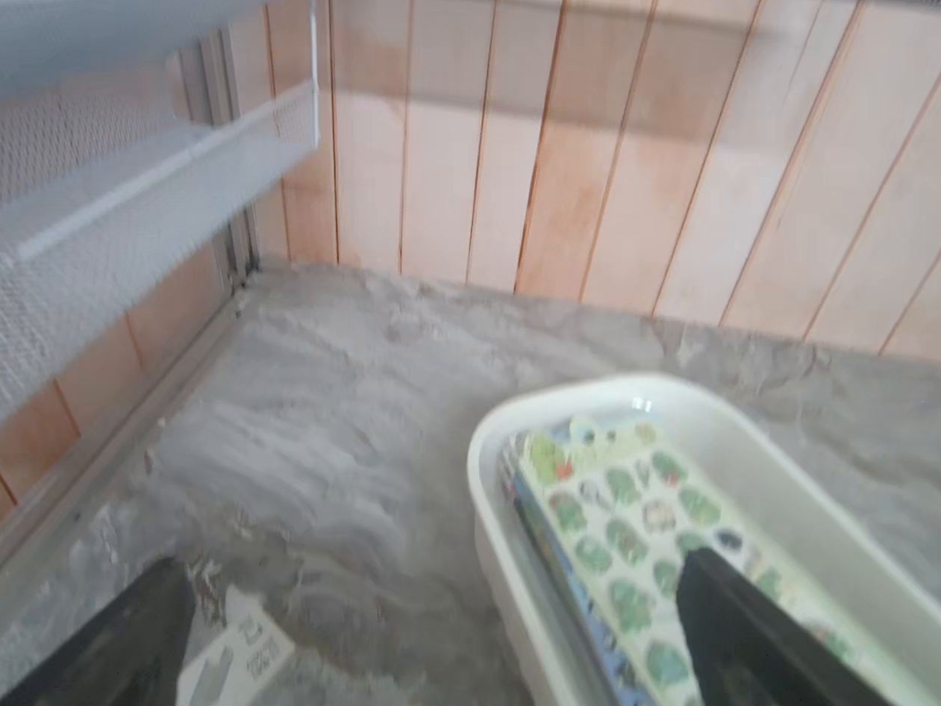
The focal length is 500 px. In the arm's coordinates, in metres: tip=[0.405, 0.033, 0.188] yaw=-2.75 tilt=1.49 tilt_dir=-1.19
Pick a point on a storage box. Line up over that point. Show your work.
Storage box: at (741, 422)
Going straight down, the gripper lands: below the picture
Offset right in the picture ~ 0.170 m
Offset up in the picture ~ 0.137 m
Picture right, in the arm's axes = (cos(yaw), sin(yaw)) = (cos(-2.75), sin(-2.75)) = (-0.924, -0.382)
Picture up, in the arm's axes = (-sin(yaw), cos(yaw)) = (0.382, -0.924)
Move = offset right * picture right + offset up * picture up = 0.170 * (-0.924, -0.382) + 0.137 * (0.382, -0.924) = (-0.105, -0.192) m
New position = tip + move = (0.405, 0.033) + (-0.105, -0.192) = (0.300, -0.159) m
Distance to move = sqrt((-0.105)**2 + (-0.192)**2) = 0.219 m
Lined up before the move (within 0.02 m)? 0.219 >= 0.02, so no
